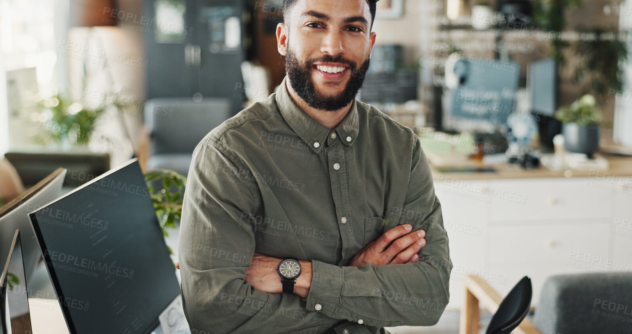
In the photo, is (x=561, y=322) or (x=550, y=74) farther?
(x=550, y=74)

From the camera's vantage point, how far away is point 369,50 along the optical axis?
1.46 meters

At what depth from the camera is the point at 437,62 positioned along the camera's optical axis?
587 cm

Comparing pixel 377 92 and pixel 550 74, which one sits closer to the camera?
pixel 550 74

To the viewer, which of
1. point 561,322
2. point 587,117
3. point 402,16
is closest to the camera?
point 561,322

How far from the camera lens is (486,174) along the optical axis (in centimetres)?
300

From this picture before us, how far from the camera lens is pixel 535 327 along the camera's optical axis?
1.71 metres

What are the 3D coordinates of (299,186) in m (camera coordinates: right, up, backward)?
(-0.04, -0.04, -1.40)

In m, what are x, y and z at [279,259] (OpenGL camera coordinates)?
(-0.08, -0.20, -1.36)

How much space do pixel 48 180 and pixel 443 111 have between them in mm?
4812

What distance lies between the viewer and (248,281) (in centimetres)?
131

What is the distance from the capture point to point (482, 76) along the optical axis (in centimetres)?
348

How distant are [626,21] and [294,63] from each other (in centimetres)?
572

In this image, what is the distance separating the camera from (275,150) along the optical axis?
1397mm

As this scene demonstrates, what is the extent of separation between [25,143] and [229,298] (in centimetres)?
482

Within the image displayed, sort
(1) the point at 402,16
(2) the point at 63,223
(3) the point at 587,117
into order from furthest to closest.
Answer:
(1) the point at 402,16 > (3) the point at 587,117 > (2) the point at 63,223

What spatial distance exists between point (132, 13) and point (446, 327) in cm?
457

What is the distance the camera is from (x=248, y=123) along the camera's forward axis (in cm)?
141

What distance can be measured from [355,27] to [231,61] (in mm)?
4687

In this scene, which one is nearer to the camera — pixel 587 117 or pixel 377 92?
pixel 587 117

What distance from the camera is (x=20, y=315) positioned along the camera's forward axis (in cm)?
97

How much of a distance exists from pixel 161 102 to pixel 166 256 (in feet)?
12.5

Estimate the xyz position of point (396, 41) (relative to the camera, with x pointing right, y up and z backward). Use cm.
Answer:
(83, 129, -640)
